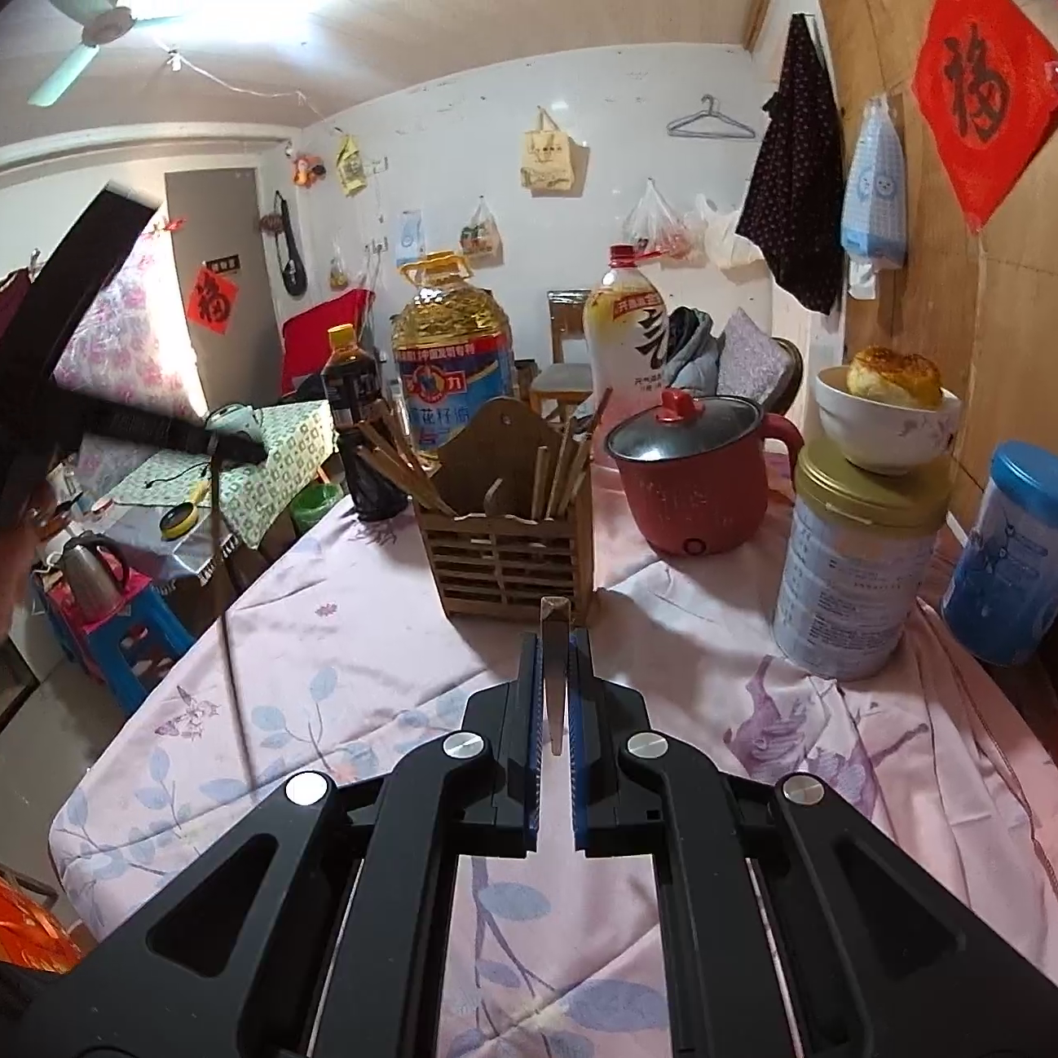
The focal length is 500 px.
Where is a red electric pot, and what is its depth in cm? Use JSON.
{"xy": [691, 472], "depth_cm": 45.5}
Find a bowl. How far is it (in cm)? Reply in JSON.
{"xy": [887, 419], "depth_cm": 26.9}
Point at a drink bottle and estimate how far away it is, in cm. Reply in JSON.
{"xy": [630, 333], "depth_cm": 56.7}
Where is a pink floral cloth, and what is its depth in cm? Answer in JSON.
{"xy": [361, 667], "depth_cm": 43.3}
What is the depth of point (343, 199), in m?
2.38
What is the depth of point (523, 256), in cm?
240.2
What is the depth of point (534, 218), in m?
2.28
